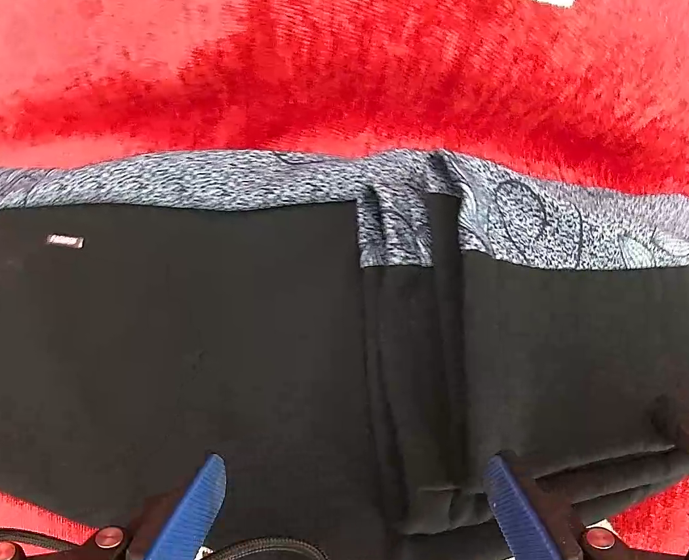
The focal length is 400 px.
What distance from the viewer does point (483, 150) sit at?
0.275 meters

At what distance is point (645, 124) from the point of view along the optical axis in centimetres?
22.2

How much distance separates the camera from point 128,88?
228 millimetres

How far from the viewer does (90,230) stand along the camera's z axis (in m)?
0.213

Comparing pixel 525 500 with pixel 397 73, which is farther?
pixel 397 73

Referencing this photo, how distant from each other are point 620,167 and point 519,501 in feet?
0.997

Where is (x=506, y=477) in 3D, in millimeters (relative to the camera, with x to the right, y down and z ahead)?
(42, 49, 88)

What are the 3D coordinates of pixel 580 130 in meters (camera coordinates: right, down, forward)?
(0.170, -0.117, 0.246)

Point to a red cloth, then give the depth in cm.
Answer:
[351,50], 21.4 cm

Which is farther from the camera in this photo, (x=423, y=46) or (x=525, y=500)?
(x=423, y=46)

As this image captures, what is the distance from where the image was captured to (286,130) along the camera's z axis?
27.8 centimetres

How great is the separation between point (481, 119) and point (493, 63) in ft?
0.166

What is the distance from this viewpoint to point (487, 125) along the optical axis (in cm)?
26.0

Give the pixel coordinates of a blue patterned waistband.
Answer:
(193, 181)

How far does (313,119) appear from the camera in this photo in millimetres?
269

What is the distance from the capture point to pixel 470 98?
24.0 centimetres

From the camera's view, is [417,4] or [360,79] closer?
[417,4]

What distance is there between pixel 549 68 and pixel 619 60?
50 mm

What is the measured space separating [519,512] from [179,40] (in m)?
0.275
